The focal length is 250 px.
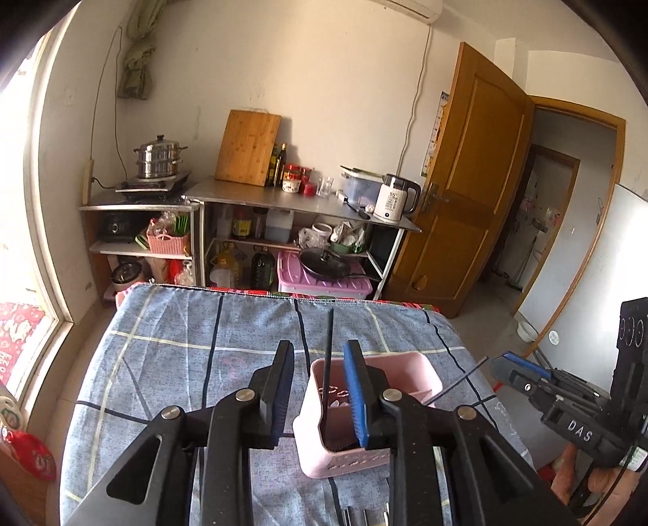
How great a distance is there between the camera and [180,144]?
1160mm

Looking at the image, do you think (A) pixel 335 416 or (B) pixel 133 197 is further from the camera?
(B) pixel 133 197

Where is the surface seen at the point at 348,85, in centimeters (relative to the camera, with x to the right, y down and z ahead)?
(16.7, -119.5, 114.7)

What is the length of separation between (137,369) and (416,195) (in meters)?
1.296

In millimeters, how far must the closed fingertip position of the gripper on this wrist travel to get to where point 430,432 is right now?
77

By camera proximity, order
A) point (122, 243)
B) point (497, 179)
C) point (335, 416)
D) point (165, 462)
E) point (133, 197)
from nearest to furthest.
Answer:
point (165, 462), point (335, 416), point (133, 197), point (122, 243), point (497, 179)

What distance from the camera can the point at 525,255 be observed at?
112.60 inches

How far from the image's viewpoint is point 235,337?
1.368 feet

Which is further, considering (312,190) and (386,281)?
(386,281)

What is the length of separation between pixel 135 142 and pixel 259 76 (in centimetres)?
86.1

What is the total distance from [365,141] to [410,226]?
2.076 ft

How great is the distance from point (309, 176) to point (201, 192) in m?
0.682

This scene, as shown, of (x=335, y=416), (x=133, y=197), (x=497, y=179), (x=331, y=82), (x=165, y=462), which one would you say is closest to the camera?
(x=165, y=462)

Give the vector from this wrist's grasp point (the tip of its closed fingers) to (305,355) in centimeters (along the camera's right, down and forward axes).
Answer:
(-2.6, 9.1, 29.2)

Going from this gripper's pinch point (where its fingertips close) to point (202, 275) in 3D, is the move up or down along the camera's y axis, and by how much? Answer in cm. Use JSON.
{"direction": "up", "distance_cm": 7.5}

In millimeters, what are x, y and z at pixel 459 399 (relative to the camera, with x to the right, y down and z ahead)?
(267, 226, 390)

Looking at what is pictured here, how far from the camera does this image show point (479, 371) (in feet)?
1.503

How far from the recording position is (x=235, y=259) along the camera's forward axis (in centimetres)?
147.2

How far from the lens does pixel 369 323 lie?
531mm

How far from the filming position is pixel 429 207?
51.32 inches

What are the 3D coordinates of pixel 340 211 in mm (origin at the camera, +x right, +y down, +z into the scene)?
(97, -366, 1221)

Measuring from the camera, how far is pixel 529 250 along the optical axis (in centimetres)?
282.6

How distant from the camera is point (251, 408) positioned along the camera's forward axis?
73 mm

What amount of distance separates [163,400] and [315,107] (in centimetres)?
154.1

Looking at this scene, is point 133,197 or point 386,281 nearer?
point 133,197

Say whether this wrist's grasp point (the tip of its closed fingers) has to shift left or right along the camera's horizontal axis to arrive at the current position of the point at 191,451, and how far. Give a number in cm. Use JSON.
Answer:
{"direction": "left", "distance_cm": 4.2}

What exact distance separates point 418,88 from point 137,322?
1869 mm
